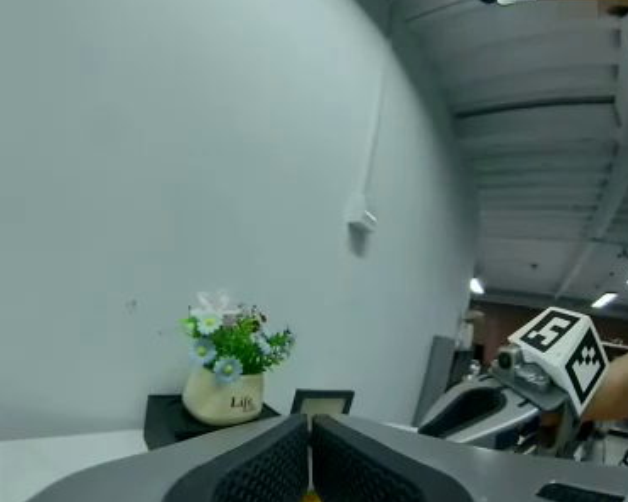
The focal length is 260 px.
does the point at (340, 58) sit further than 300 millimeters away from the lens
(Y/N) Y.
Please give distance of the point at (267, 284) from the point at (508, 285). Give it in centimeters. Approx. 521.8 centimeters.
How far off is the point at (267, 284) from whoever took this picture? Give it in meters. Approx. 0.527 meters.
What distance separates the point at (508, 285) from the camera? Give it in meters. Approx. 4.147 meters.
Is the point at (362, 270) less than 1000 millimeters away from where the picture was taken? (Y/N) Y.
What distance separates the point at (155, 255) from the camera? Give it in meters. Approx. 0.368 meters.
